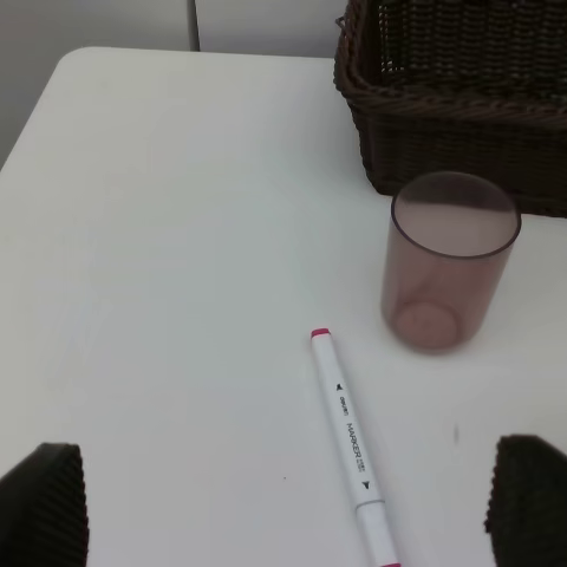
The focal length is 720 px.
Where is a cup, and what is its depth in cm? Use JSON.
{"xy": [450, 260], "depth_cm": 34.0}
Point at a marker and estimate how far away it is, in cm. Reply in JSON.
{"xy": [352, 437], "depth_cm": 36.1}
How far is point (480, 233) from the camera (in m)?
0.365
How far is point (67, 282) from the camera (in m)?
0.447
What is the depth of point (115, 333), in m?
0.421
